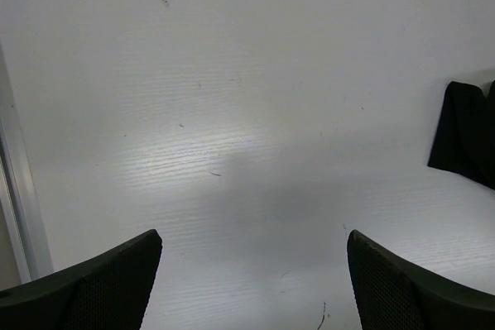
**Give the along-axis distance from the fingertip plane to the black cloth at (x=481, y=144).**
186 millimeters

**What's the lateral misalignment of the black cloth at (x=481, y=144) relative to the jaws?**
238 millimeters right

